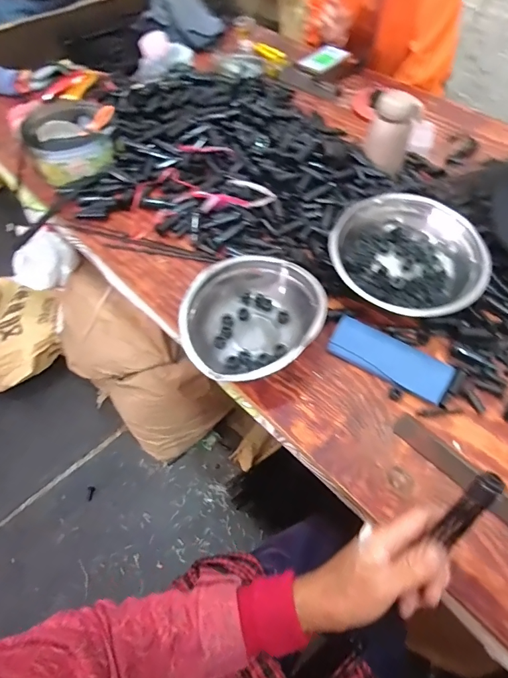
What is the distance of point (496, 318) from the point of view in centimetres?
61.1

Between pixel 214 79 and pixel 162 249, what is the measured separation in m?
0.512

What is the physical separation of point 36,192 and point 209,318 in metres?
0.524

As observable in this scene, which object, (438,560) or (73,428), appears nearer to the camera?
(438,560)

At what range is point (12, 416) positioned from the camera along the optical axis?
125.3 centimetres

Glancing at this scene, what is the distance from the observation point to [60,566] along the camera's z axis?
1.099 metres

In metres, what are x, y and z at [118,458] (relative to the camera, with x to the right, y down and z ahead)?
(-0.419, 0.370, 1.254)

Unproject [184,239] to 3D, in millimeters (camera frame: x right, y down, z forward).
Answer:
(-123, -177, 724)

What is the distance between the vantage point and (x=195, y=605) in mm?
364

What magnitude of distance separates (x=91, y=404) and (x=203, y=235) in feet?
2.777

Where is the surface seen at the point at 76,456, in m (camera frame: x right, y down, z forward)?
(-0.565, 0.375, 1.293)

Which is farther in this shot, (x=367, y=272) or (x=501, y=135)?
(x=501, y=135)

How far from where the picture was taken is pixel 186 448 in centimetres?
126.0

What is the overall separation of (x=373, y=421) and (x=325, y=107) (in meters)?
0.817

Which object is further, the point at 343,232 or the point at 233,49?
the point at 233,49

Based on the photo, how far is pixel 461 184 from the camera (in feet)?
2.601

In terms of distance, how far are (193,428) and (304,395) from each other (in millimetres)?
737

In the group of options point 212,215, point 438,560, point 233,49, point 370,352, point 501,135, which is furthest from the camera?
point 233,49

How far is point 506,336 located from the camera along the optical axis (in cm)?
59.0

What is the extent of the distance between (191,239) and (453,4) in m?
1.031

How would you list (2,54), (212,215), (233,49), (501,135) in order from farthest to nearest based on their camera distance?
(233,49), (2,54), (501,135), (212,215)

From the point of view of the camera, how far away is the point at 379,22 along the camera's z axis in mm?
1117

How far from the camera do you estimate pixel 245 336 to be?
0.611 metres
